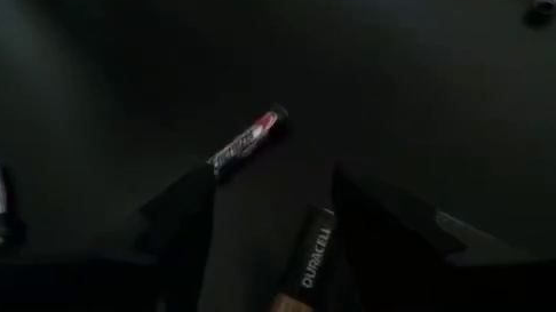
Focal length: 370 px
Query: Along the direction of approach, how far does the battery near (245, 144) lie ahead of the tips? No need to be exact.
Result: I'd say 0.05m.
